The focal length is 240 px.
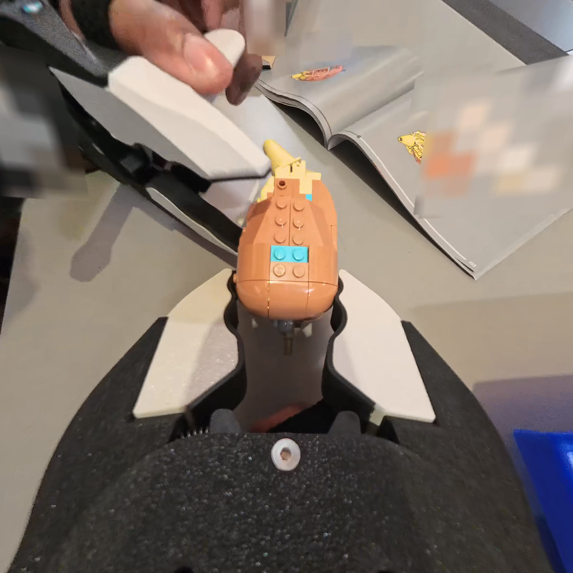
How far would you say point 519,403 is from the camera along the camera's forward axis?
0.15 m

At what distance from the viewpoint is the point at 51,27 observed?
76 mm

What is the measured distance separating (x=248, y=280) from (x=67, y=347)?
18.6 cm

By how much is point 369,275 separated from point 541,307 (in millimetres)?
117

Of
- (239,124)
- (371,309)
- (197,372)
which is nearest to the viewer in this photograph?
(197,372)

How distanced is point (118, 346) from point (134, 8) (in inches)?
7.54

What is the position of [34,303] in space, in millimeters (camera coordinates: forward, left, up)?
(207, 217, -14)

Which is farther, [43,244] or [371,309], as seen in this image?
[43,244]

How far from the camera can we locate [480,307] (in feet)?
0.56

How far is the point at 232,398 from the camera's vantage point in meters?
0.07

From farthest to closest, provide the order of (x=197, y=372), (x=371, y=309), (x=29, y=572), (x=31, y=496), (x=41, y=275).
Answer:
(x=41, y=275)
(x=31, y=496)
(x=371, y=309)
(x=197, y=372)
(x=29, y=572)

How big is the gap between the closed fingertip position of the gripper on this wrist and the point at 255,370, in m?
0.07

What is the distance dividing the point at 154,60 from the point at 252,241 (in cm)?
6.8

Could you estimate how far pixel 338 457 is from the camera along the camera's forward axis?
50 millimetres

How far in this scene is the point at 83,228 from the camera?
0.769 feet

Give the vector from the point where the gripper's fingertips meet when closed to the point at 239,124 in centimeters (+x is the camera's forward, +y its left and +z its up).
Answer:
(12.8, 5.3, 17.5)

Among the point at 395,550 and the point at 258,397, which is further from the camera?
the point at 258,397

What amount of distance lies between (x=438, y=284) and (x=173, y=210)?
7.74 inches

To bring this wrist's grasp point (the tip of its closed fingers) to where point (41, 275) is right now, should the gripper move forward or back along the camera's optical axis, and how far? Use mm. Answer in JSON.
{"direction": "forward", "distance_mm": 73}

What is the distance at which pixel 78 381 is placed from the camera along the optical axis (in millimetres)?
178

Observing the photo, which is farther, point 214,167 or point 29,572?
point 214,167

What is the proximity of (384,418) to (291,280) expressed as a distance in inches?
2.23

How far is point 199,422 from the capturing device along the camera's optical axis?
0.07 metres

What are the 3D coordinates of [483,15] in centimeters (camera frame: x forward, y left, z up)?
(30.7, -25.1, 34.6)

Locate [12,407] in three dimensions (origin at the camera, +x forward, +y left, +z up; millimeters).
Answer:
(175, 199, -88)

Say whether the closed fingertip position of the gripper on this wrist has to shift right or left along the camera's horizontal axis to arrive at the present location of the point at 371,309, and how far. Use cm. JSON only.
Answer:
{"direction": "right", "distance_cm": 3.5}

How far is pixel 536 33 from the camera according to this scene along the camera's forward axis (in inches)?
11.13
